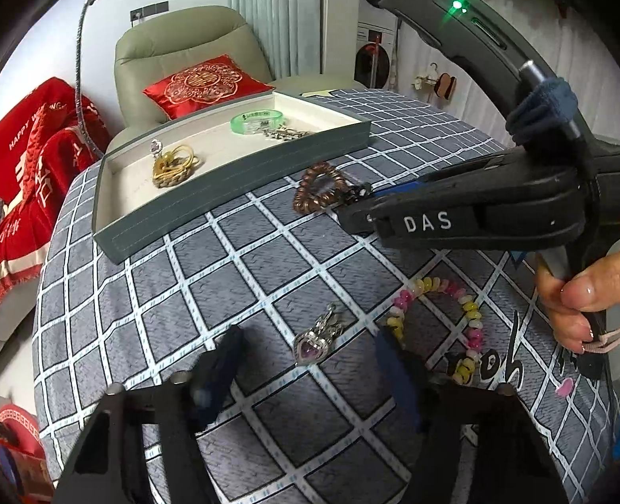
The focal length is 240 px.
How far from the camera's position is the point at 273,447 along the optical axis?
8.5cm

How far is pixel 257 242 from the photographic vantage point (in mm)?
167

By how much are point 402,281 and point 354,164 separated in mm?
143

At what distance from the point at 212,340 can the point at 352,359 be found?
7.6cm

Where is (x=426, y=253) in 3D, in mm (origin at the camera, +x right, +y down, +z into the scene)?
(84, 1, 162)

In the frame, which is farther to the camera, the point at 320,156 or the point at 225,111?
the point at 225,111

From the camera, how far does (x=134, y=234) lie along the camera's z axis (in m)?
0.152

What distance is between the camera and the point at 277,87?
32.54 inches

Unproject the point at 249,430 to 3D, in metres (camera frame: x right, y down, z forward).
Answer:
(-0.029, 0.083, 0.090)

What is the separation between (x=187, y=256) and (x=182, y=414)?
0.124 metres

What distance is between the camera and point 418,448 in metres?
0.082

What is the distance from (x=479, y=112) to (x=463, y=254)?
7.681ft

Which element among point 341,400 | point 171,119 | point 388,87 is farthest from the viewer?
point 388,87

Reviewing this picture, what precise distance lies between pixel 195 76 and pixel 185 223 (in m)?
0.928

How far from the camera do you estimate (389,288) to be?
144 mm

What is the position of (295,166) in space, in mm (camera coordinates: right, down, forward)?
(-13, -81, 222)

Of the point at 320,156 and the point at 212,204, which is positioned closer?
the point at 212,204

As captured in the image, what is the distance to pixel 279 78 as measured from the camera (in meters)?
1.134

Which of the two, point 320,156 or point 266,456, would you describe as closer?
point 266,456

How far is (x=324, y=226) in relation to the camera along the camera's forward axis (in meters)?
0.177

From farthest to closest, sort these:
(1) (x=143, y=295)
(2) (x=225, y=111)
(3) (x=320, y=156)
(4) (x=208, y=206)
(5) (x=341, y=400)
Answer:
1. (2) (x=225, y=111)
2. (3) (x=320, y=156)
3. (4) (x=208, y=206)
4. (1) (x=143, y=295)
5. (5) (x=341, y=400)

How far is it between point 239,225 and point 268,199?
37 millimetres

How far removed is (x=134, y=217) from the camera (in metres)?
0.144
